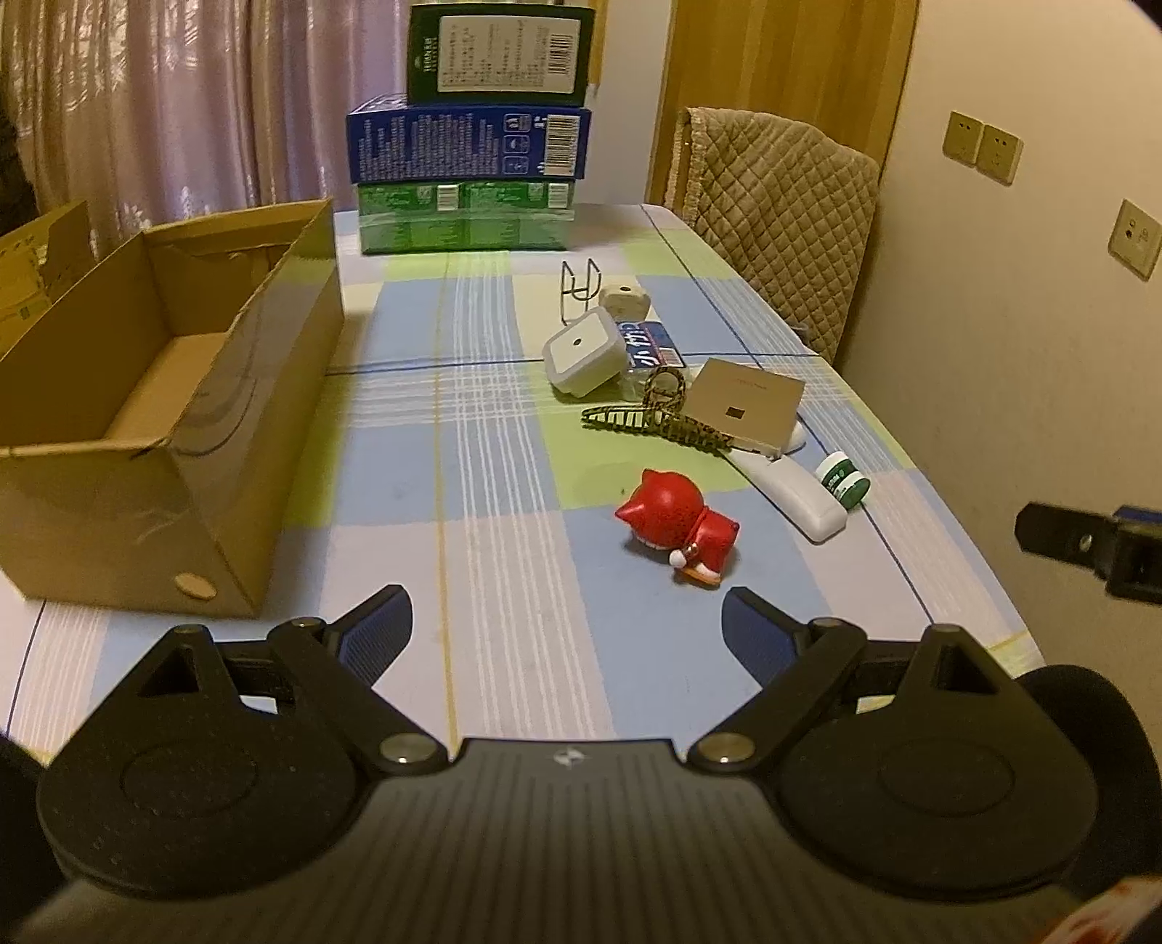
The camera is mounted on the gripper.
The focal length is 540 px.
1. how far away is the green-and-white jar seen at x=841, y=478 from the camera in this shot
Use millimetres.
347 millimetres
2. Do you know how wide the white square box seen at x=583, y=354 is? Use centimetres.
6.6 centimetres
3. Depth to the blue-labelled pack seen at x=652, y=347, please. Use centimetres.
43.9 centimetres
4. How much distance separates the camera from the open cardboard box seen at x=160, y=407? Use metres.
0.375 metres
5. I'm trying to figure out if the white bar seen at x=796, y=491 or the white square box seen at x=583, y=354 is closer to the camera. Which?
the white bar
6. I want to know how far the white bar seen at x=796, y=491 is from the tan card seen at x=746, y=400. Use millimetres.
90 millimetres
